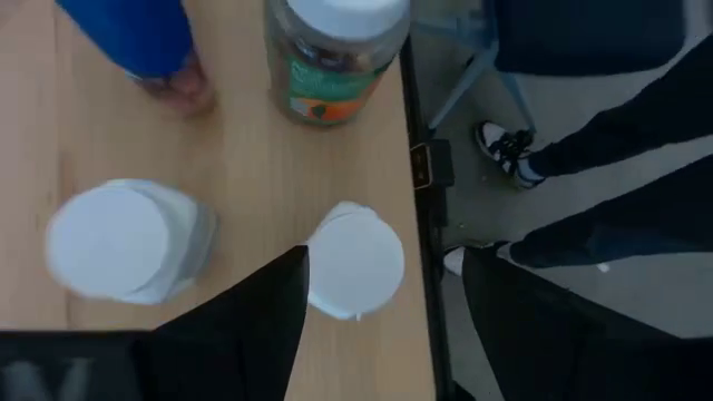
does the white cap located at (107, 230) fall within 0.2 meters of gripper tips Yes.
